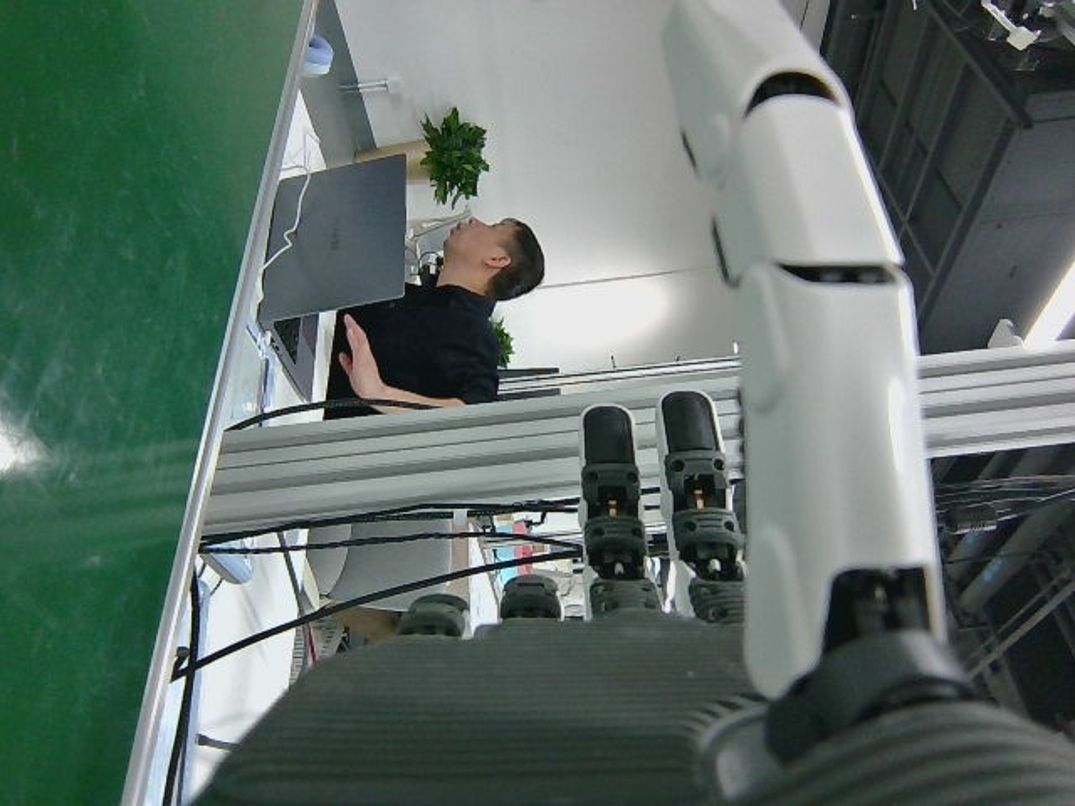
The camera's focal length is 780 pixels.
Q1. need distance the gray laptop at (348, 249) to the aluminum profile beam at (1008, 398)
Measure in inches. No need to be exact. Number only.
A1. 38

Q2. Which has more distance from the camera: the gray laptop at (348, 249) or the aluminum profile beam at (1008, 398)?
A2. gray laptop

